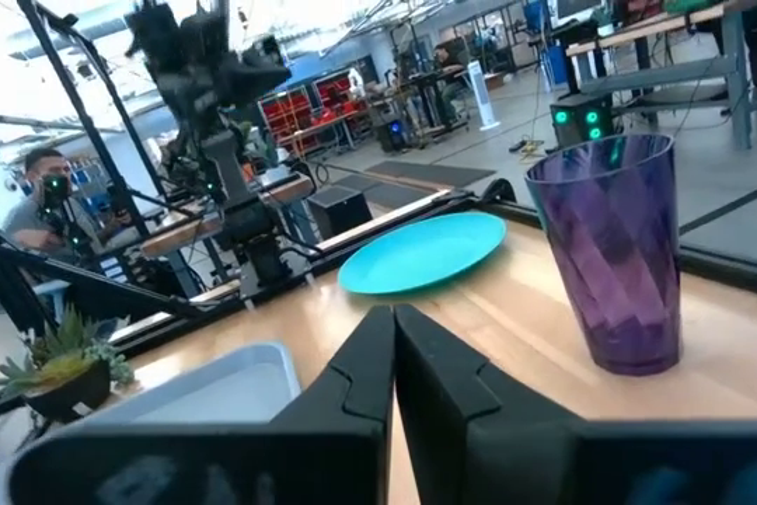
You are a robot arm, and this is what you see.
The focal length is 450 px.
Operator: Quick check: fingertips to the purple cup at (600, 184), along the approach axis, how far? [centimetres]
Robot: I'd say 17.1 cm.
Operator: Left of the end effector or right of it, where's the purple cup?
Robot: From what I can see, right.
